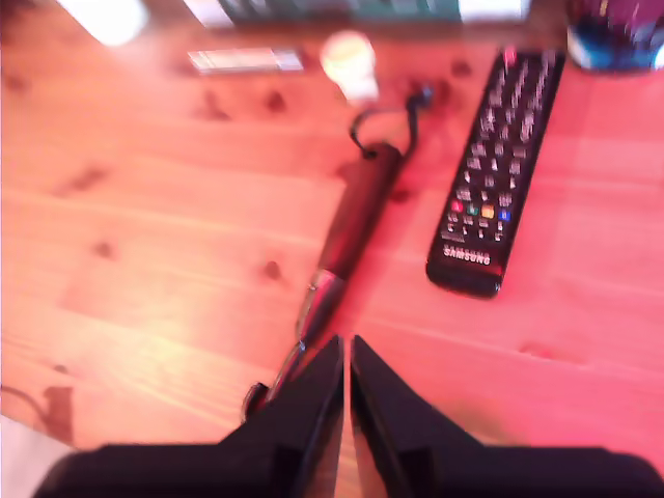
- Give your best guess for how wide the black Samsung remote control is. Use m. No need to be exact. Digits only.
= 0.04
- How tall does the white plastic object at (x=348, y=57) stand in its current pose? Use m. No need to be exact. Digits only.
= 0.04
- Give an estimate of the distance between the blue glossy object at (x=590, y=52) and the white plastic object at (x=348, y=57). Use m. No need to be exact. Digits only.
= 0.16
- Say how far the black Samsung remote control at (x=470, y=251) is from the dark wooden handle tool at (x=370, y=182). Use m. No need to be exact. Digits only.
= 0.08
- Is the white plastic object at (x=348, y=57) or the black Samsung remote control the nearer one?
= black Samsung remote control
